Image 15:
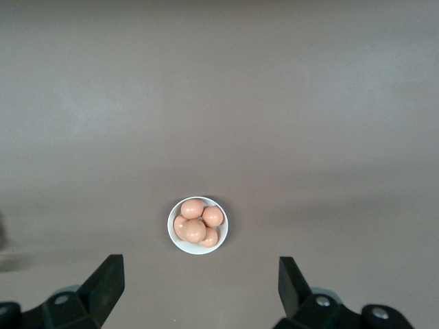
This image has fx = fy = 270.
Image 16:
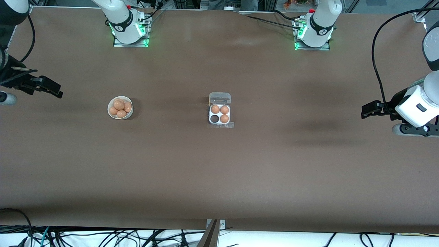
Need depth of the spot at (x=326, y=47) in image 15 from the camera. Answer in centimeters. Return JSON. {"answer_cm": 51.4}
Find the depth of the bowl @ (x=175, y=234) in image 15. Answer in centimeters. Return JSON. {"answer_cm": 53.3}
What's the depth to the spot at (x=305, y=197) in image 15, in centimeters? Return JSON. {"answer_cm": 55.8}
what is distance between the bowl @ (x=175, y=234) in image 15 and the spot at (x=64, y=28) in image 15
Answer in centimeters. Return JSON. {"answer_cm": 45.7}
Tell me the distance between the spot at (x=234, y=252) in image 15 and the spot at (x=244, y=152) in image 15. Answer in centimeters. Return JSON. {"answer_cm": 21.9}
